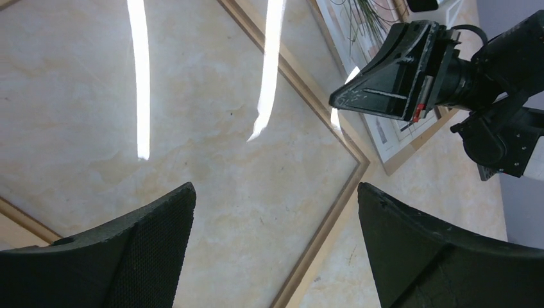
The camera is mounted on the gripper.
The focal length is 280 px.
Input: From the camera's point of view, how much farther is the spot at column 238, row 79 than the spot at column 2, row 104?
Options: 18 inches | 2 inches | 4 inches | 9 inches
Output: 4 inches
Input: What's the depth to the spot at column 144, row 61?
Options: 11 inches | 21 inches
Output: 11 inches
Input: distance camera the spot at column 234, row 264
Options: 50 inches | 99 inches | 13 inches | 25 inches
Output: 13 inches
Input: Which is closer: the spot at column 229, row 225, the spot at column 514, row 250?
Options: the spot at column 514, row 250 | the spot at column 229, row 225
Output: the spot at column 514, row 250
Input: What distance separates the spot at column 214, row 205 from the camera?
Options: 34 inches | 12 inches | 24 inches | 17 inches
Output: 12 inches
Input: Any idea how far the spot at column 514, row 250 is from the spot at column 214, row 205?
Options: 11 inches | 24 inches
Output: 11 inches
